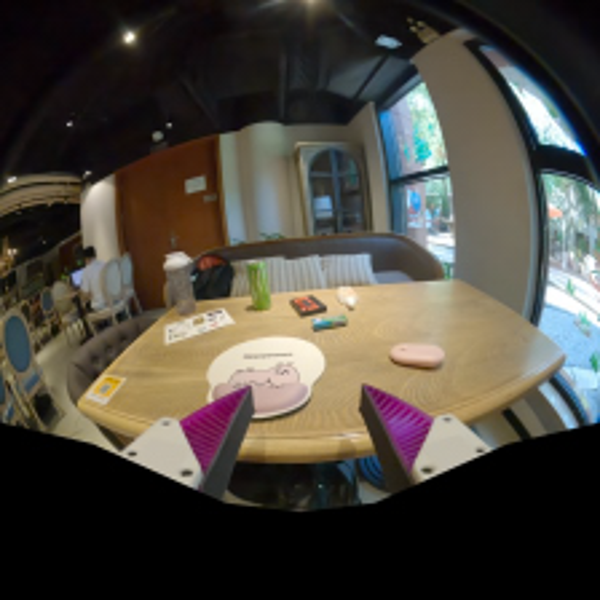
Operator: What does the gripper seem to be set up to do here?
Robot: Handle items on a tabletop
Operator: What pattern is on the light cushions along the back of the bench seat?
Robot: The cushions have stripes.
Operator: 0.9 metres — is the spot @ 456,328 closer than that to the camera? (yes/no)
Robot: Yes
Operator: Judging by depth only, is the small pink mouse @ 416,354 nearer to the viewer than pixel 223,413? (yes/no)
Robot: No
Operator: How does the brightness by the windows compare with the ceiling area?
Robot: The windows are bright with daylight, while the ceiling area is very dark.
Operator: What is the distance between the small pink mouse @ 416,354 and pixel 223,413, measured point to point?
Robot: Just about 0.4 metres.
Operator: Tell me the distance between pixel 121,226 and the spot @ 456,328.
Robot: They're about 4.1 metres apart.
